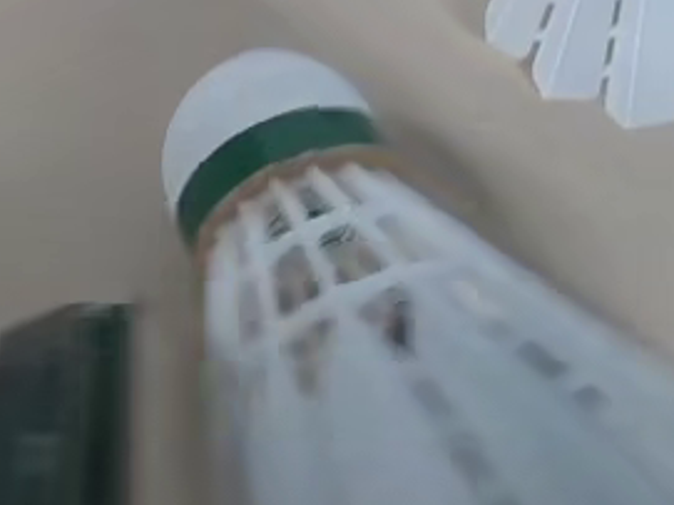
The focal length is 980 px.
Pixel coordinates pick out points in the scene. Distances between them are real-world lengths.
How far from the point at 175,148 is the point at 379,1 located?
0.122ft

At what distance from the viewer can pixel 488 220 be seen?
0.421 feet

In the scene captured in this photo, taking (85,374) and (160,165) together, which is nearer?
(85,374)

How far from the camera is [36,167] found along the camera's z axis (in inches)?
4.47

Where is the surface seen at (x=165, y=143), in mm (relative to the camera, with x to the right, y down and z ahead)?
(-21, -14, 119)

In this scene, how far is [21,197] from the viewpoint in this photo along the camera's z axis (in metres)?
0.112

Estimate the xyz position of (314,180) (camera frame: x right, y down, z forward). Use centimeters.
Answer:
(-0.3, -0.8, 10.4)

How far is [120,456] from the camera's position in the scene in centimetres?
7.5

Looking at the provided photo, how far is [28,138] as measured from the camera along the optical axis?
0.115 m

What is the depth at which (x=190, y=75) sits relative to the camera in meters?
0.123

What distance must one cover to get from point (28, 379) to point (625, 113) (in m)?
0.090

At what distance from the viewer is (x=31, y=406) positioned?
2.85 inches

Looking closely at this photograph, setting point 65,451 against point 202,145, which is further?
point 202,145

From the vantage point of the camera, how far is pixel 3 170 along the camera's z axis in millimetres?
112

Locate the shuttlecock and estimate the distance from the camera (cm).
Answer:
(384, 344), 8.3 cm

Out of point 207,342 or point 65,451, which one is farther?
point 207,342

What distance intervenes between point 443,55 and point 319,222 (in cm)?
4.5
